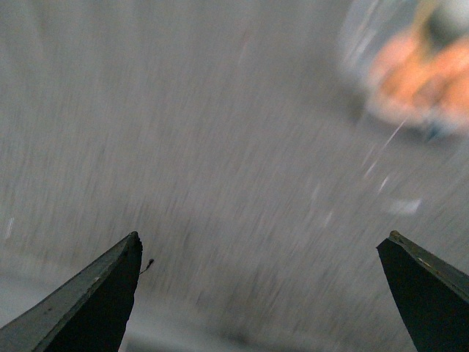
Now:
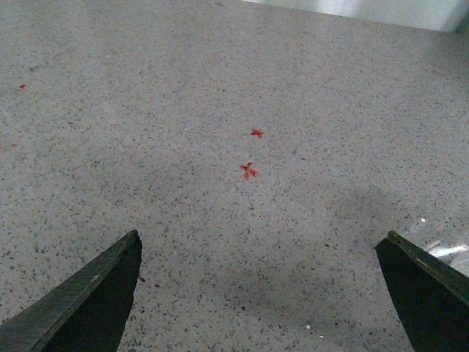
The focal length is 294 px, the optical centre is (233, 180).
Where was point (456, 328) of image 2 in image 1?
on the gripper
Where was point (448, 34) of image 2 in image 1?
out of view
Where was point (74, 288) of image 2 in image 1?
on the gripper
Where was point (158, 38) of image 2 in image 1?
out of view
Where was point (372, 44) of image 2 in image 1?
out of view
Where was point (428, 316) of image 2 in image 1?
on the gripper
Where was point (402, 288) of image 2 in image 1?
on the gripper
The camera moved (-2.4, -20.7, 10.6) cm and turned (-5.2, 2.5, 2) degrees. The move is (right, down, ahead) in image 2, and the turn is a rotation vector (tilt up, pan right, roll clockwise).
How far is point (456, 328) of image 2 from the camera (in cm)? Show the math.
Match in image 1: it moves with the camera, so can't triangulate
Depth by eye ≈ 7.1 cm
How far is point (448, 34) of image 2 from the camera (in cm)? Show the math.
Match in image 1: out of view, so can't triangulate
Depth by eye ≈ 45.0 cm
